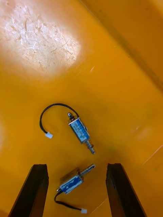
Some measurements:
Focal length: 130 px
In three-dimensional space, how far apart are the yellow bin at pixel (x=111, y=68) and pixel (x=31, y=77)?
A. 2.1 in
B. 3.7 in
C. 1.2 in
B. 3.7 in
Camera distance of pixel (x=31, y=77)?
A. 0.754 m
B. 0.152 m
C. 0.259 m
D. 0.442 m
B. 0.152 m
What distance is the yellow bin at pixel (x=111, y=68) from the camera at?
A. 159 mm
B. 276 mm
A. 159 mm
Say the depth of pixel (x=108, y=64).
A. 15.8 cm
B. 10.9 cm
A. 15.8 cm
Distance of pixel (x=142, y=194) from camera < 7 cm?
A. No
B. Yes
A. No
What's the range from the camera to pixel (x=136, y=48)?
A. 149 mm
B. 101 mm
A. 149 mm
